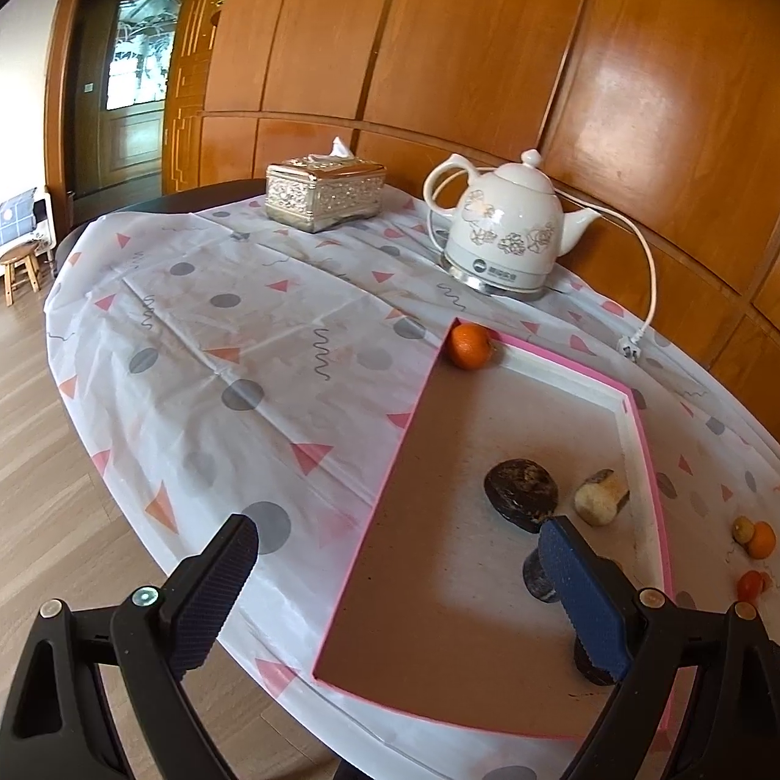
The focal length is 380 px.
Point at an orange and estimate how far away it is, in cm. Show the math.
Position in the image: (469, 348)
Edges: (469, 323), (469, 369)
Apparent size = 369 - 323 = 46 px
Real size ≈ 3.8 cm
Distance from the camera = focal length · real size / apparent size = 380 · 3.8 / 46 = 31.4 cm
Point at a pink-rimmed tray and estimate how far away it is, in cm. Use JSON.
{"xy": [439, 632], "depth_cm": 15.9}
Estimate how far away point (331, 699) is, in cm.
14.4
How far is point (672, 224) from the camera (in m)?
0.372
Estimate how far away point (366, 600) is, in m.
0.164
